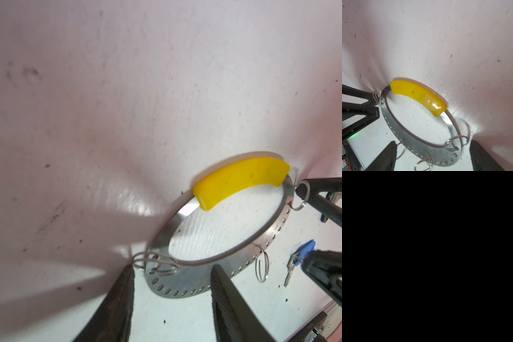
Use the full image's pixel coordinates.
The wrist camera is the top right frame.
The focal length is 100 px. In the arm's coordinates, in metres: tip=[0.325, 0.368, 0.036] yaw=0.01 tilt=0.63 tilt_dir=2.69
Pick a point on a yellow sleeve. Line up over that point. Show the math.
Yellow sleeve: at (418, 95)
Spot straight below the gripper: (442, 133)
Error right in the image ≈ -0.030 m
Error up in the image ≈ 0.037 m
Image right, in the arm's axes = (cos(yaw), sin(yaw)) = (cos(0.01), sin(0.01)) = (1.000, 0.010)
Image up, in the arm's axes = (-sin(yaw), cos(yaw)) = (-0.010, 1.000)
Move = error right × image right + error up × image up = -0.030 × (1.000, 0.010) + 0.037 × (-0.010, 1.000) = (-0.030, 0.037) m
Target = tip + move = (0.325, 0.368) + (-0.030, 0.037) = (0.295, 0.405) m
Length of the move = √((-0.030)² + 0.037²) = 0.048 m
Lined up before moving (within 0.02 m)? 0.048 ≥ 0.02, so no
